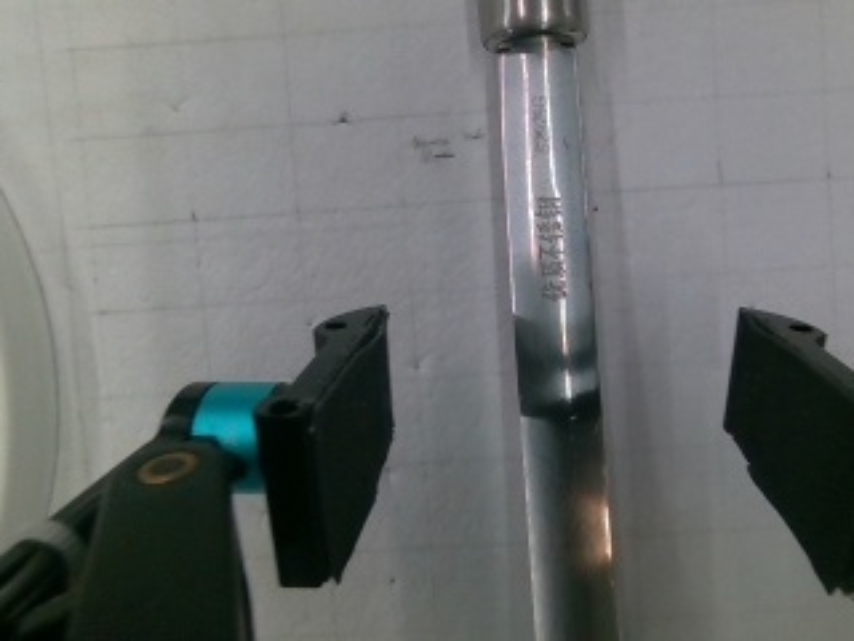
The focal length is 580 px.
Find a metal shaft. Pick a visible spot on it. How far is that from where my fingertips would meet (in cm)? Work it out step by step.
Where the fingertips would meet: at (553, 359), depth ≈ 11.4 cm
Metal shaft: at (540, 124), depth ≈ 12.0 cm
Forward = object depth − fingertip depth = 12.0 − 11.4 = 0.6 cm
Right of the fingertips ≈ -0.2 cm
Down from the fingertips ≈ -4.8 cm
Distance = √(forward² + right² + down²) = √(0.6² + (-0.2)² + (-4.8)²) = 4.8 cm
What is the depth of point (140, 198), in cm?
12.9
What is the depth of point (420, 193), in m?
0.129
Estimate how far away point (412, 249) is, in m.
0.130
